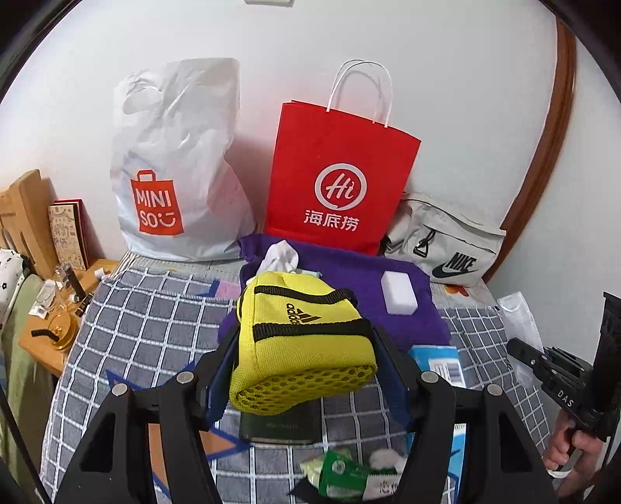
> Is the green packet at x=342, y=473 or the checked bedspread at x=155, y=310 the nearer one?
green packet
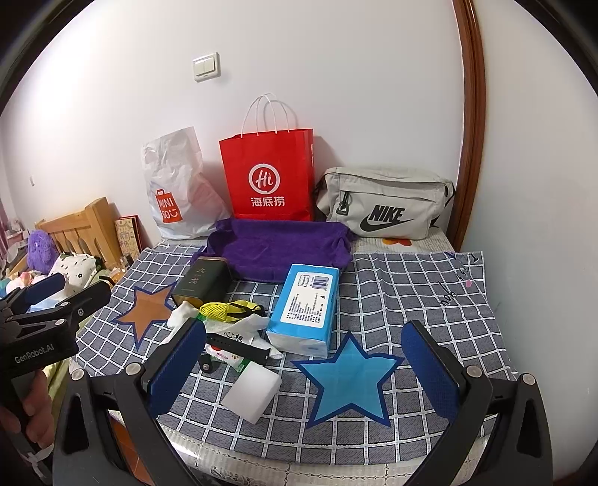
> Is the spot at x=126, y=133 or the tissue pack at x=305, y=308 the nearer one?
tissue pack at x=305, y=308
